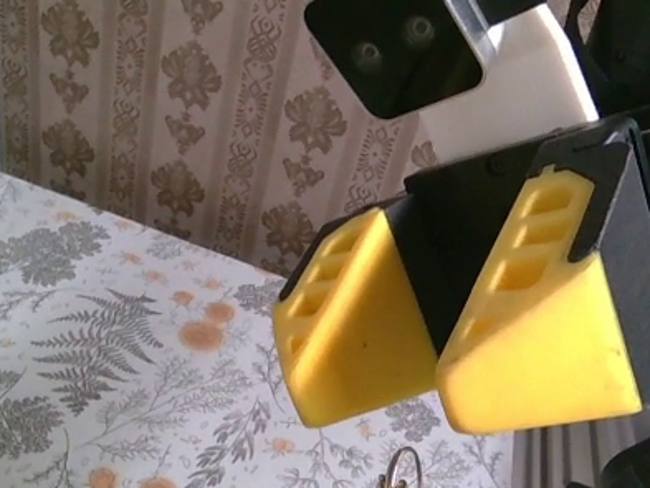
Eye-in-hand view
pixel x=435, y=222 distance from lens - 7.8 inches
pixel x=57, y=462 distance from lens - 18.0 inches
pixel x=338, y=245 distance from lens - 7.2 inches
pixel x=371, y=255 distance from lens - 6.8 inches
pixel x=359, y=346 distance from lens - 6.5 inches
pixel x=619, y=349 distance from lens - 4.7 inches
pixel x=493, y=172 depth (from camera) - 7.1 inches
